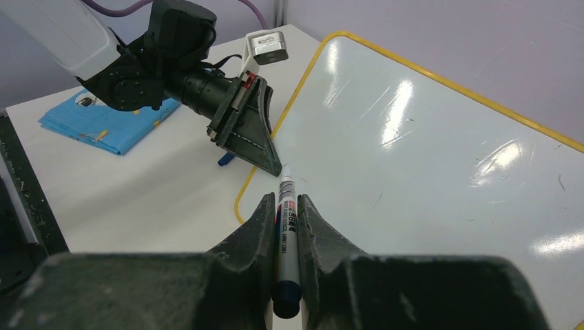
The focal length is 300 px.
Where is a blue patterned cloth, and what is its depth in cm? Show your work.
Position in the image: (108, 128)
Edges: (44, 115), (153, 127)
Span in pixels = sqrt((153 - 44)^2 + (127 - 115)^2) = 110 px
Physical span ≈ 19.7 cm
Depth = focal length * physical span / span in pixels = 300 * 19.7 / 110 = 53.7 cm
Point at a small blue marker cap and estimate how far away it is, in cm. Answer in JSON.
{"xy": [286, 292], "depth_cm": 8.7}
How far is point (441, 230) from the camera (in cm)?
28.5
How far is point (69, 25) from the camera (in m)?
0.27
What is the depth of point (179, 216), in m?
0.44
